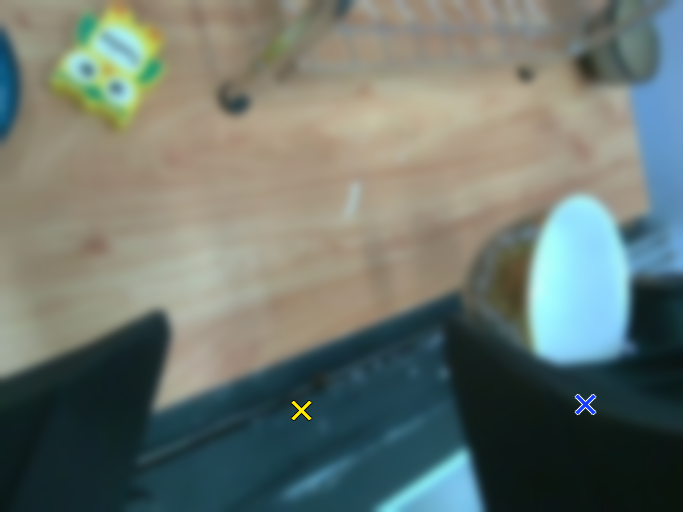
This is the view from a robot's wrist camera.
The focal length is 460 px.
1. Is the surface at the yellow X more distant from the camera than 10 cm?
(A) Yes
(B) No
(A) Yes
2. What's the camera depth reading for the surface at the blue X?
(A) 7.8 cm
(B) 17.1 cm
(A) 7.8 cm
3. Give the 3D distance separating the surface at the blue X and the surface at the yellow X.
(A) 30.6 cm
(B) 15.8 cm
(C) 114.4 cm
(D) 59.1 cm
(A) 30.6 cm
